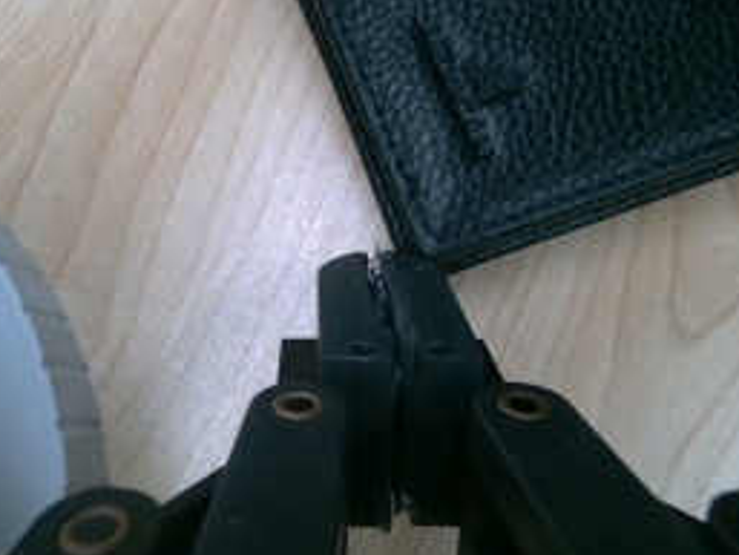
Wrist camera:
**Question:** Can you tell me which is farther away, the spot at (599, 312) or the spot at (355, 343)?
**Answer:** The spot at (599, 312).

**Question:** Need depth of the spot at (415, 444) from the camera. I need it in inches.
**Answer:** Approx. 2.8in.

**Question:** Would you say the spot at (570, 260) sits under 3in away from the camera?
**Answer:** No.

